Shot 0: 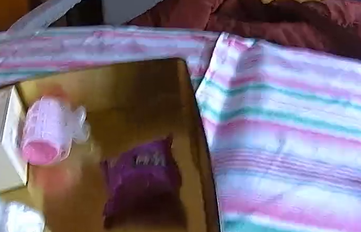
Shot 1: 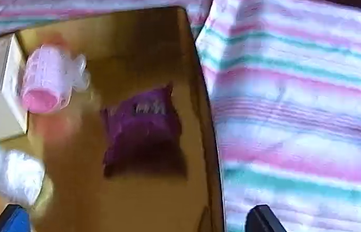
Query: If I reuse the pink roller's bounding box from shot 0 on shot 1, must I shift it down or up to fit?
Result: up
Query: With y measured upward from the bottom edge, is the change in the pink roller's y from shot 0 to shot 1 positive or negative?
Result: positive
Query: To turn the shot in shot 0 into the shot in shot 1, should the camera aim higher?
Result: no
